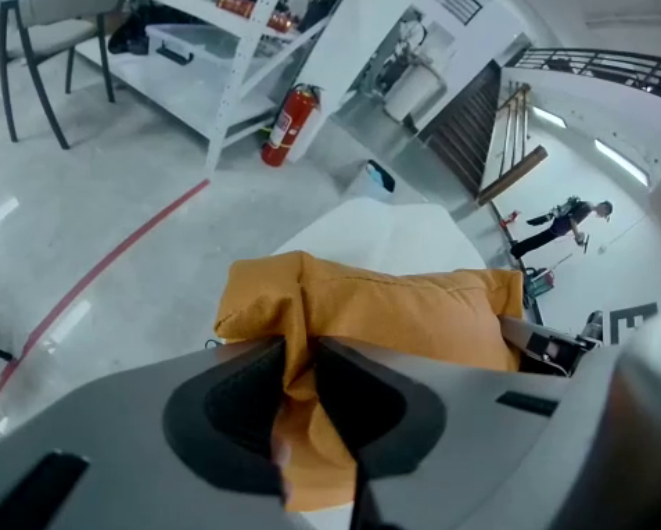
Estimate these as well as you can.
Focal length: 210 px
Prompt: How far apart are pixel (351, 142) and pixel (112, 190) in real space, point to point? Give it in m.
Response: 1.21

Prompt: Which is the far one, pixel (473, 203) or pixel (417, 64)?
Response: pixel (473, 203)

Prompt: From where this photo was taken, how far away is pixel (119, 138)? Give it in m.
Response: 0.54

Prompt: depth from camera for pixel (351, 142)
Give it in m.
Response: 1.12

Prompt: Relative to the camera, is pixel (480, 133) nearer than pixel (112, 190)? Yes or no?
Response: No

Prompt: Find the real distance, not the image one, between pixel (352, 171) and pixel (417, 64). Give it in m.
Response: 1.91

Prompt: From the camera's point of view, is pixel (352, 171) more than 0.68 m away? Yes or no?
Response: Yes

